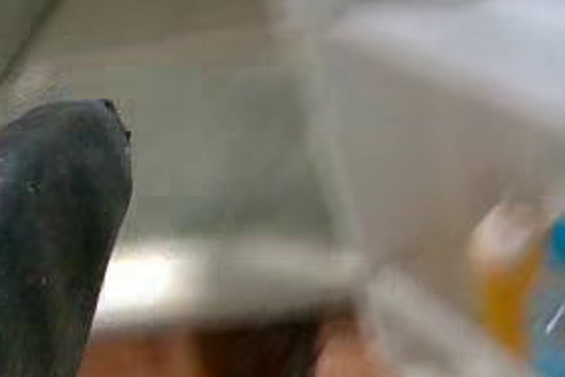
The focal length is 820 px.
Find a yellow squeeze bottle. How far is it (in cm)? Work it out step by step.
Position in the image: (507, 234)
Opposite edges: (494, 337), (509, 202)
Apparent span = sqrt((509 - 494)^2 + (337 - 202)^2) = 136 px
Real span: about 9.3 cm
Depth = focal length * real span / apparent span = 820 * 9.3 / 136 = 56.1 cm
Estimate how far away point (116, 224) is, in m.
0.10
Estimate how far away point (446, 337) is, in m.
0.57
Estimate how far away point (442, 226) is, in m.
0.56
